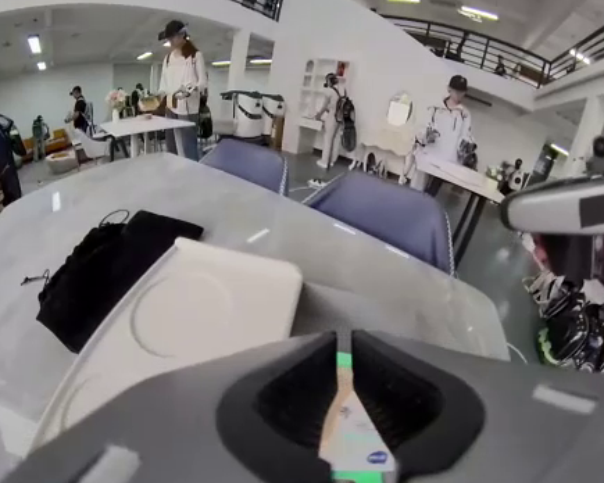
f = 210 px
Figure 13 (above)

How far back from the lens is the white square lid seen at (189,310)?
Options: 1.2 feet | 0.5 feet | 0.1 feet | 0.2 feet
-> 0.5 feet
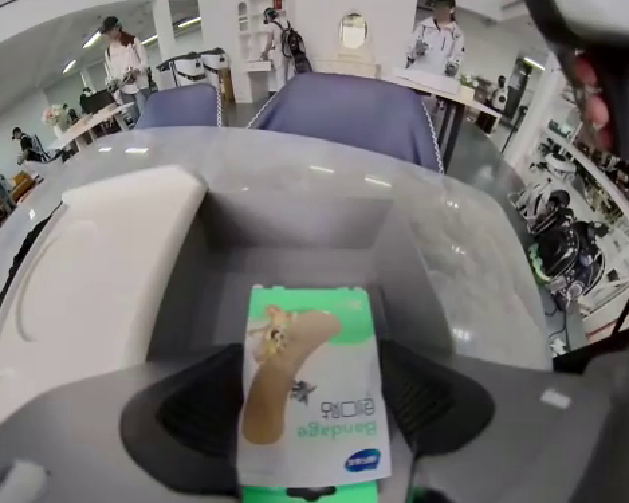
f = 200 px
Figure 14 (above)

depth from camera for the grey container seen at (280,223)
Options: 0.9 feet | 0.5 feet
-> 0.5 feet
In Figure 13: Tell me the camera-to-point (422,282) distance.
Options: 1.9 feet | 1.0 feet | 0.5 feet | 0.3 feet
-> 1.0 feet
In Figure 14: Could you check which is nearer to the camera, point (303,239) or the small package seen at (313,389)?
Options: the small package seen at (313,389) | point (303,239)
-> the small package seen at (313,389)
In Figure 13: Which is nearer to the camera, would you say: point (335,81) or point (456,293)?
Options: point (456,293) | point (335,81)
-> point (456,293)
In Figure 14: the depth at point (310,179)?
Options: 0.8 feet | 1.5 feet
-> 0.8 feet
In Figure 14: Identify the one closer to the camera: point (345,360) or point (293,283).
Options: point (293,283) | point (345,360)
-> point (345,360)
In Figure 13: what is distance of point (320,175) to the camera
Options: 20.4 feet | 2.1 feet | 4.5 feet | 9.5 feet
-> 9.5 feet
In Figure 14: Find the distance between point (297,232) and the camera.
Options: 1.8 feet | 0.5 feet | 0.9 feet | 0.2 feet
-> 0.5 feet
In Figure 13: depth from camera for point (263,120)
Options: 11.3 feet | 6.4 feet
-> 11.3 feet
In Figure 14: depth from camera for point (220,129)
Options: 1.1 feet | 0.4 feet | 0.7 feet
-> 1.1 feet
